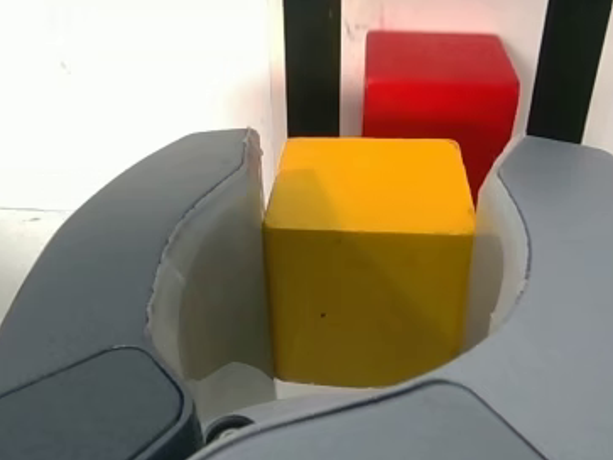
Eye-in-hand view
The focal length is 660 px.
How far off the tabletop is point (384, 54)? Its height is 20 millimeters.
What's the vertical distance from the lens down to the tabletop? The camera is at 207 millimeters.
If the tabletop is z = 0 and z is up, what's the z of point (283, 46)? It's 0 millimeters up.
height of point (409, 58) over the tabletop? Its height is 23 millimeters.
